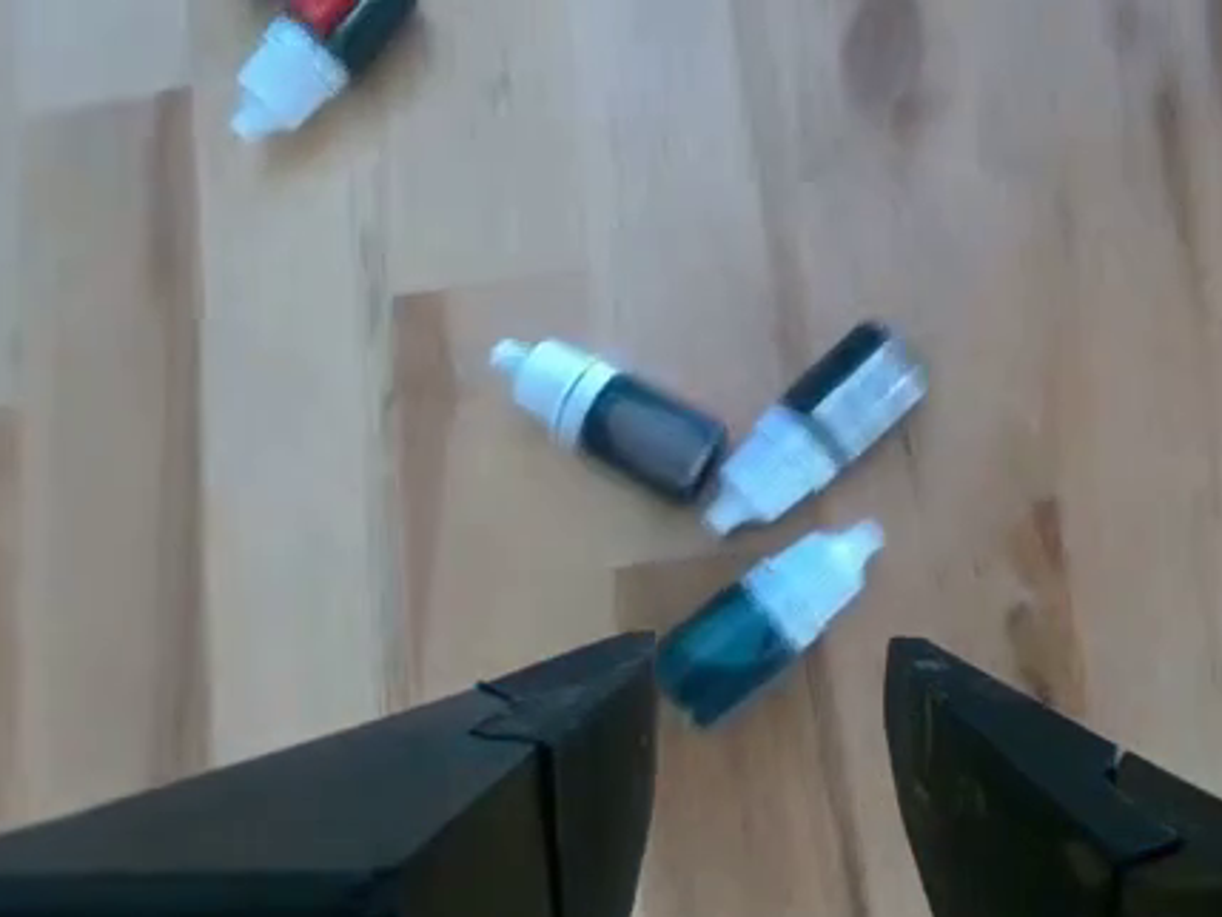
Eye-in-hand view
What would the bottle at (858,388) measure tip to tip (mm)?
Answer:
48 millimetres
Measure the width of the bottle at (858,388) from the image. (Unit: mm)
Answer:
16 millimetres
